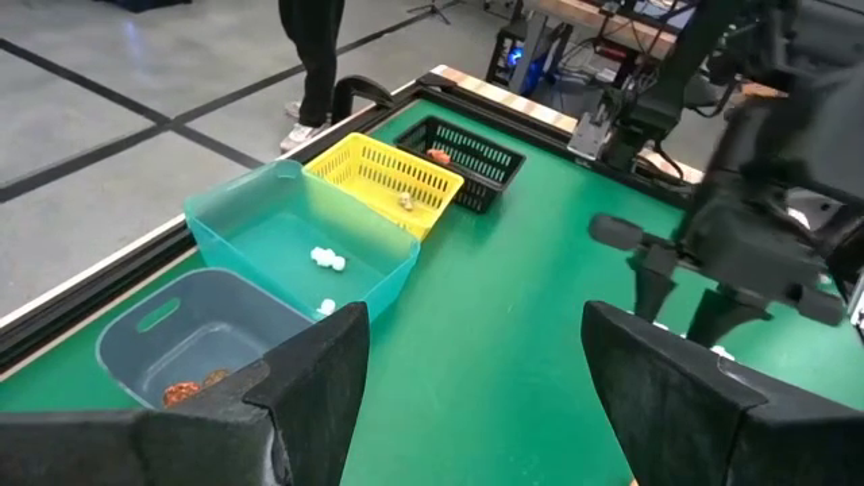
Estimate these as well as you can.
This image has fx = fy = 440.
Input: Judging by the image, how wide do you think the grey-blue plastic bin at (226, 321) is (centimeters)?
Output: 7.8
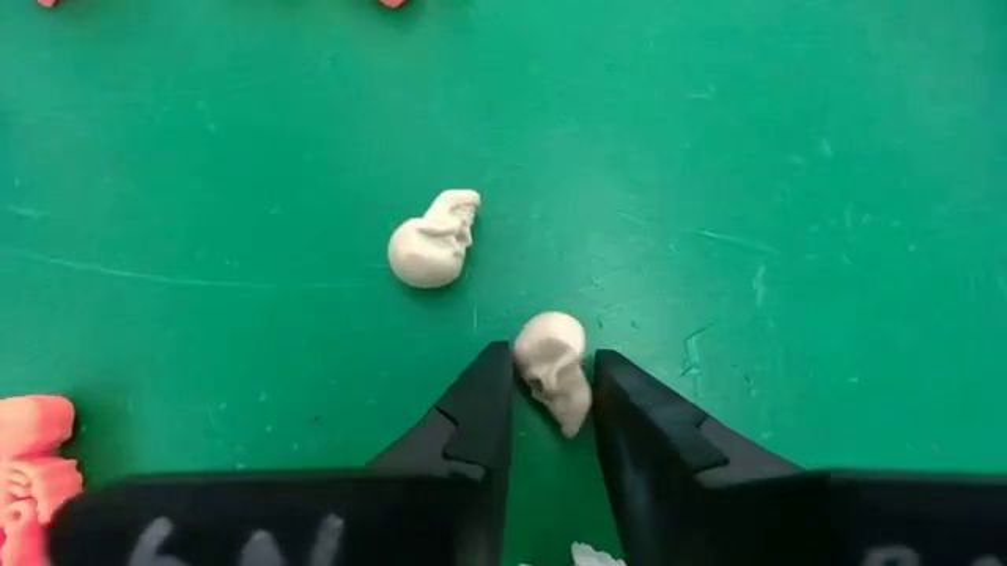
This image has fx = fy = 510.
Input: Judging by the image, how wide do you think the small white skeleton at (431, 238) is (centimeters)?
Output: 1.6
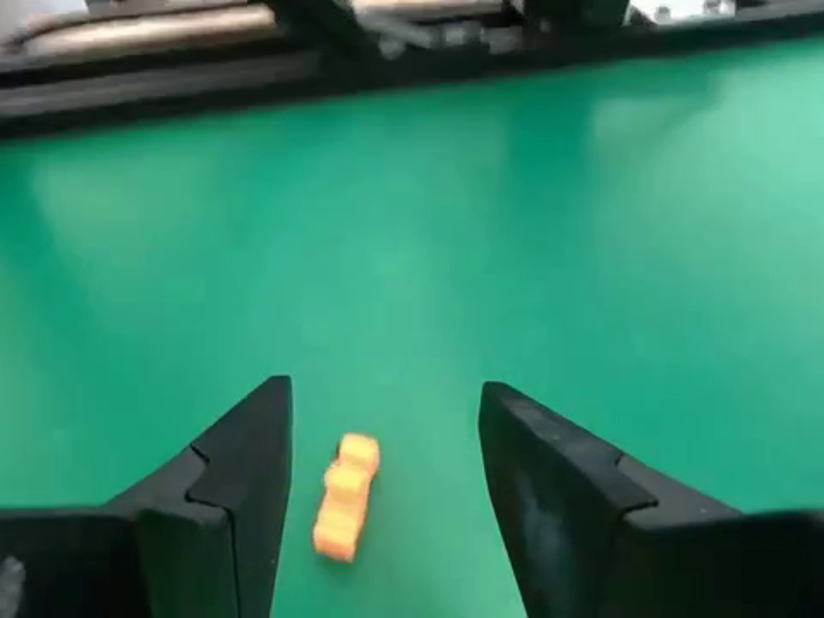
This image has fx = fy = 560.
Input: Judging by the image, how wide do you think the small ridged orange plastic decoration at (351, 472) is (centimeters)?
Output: 1.2
